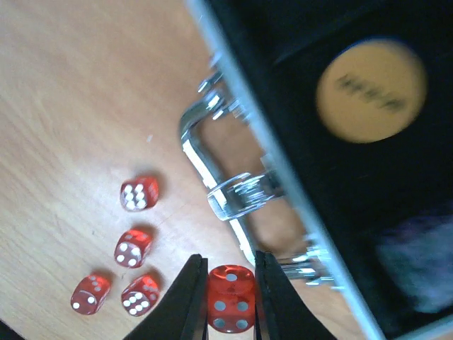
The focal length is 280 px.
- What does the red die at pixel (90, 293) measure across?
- 0.7 in.
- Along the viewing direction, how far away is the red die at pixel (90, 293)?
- 6.2 in.
